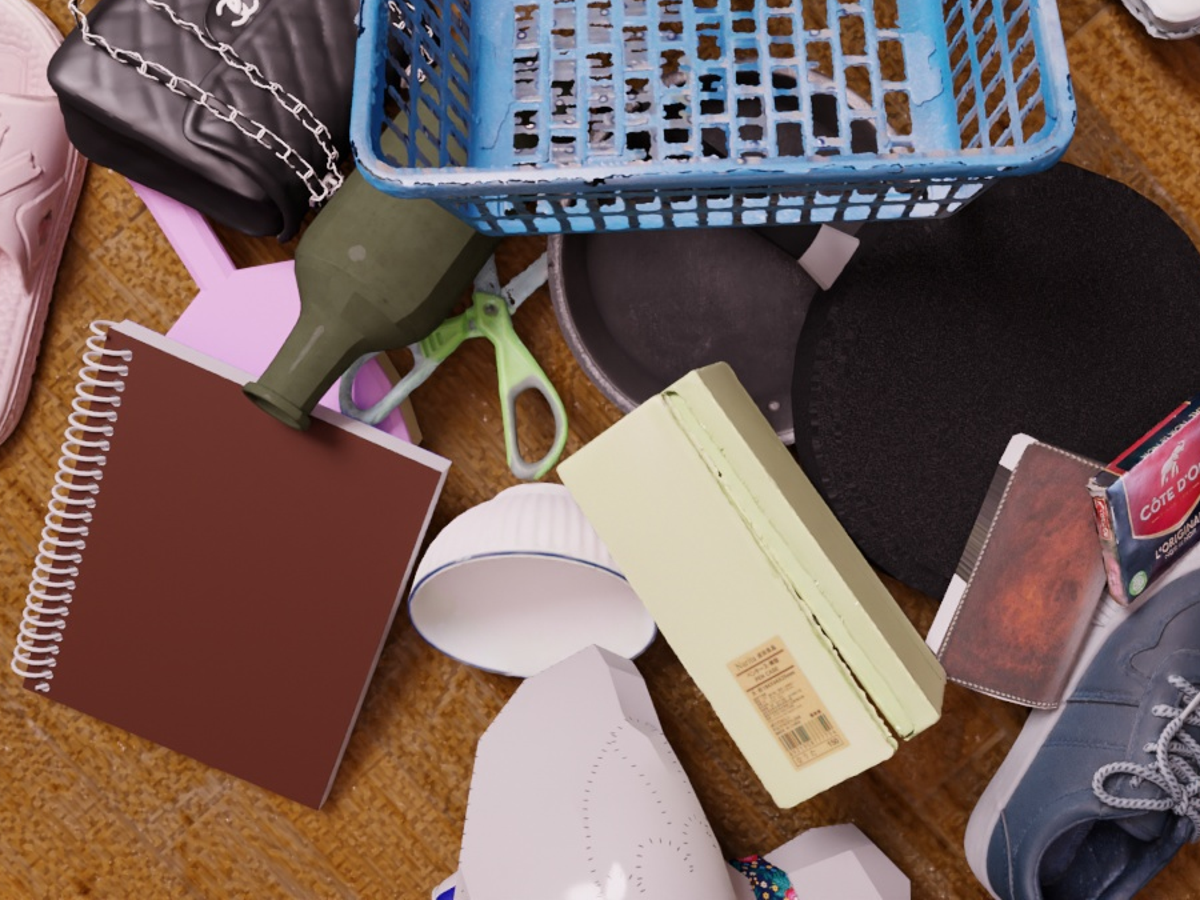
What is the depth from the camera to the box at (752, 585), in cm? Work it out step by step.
Opposite edges: (637, 408), (878, 765)
Physical span across the view ≈ 19.7 cm
Span in the image = √((878 − 637)² + (765 − 408)²) = 431 px
Focal length ≈ 1220 px
Depth = focal length × physical span ÷ span in the image = 1220 × 19.7 ÷ 431 = 55.8 cm
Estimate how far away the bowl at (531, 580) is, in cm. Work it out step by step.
Opposite edges: (407, 610), (648, 612)
Physical span across the view ≈ 11.8 cm
Span in the image = √((648 − 407)² + (612 − 610)²) = 241 px
Depth = focal length × physical span ÷ span in the image = 1220 × 11.8 ÷ 241 = 59.7 cm
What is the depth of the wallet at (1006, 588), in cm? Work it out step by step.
Opposite edges: (1079, 455), (982, 693)
Physical span across the view ≈ 12.4 cm
Span in the image = √((1079 − 982)² + (693 − 455)²) = 257 px
Depth = focal length × physical span ÷ span in the image = 1220 × 12.4 ÷ 257 = 58.9 cm
